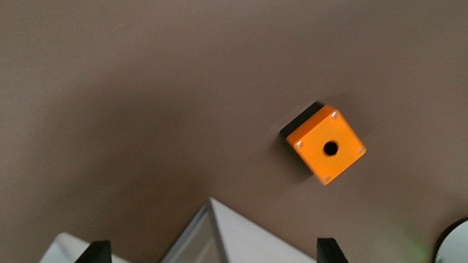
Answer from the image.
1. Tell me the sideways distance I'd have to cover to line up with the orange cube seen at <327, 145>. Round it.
Looks like 13 centimetres to the right.
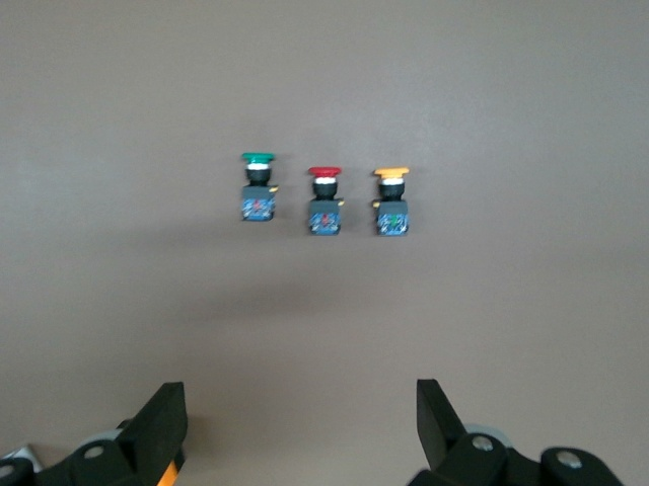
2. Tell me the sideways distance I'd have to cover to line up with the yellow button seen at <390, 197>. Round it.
Looks like 9 centimetres to the right.
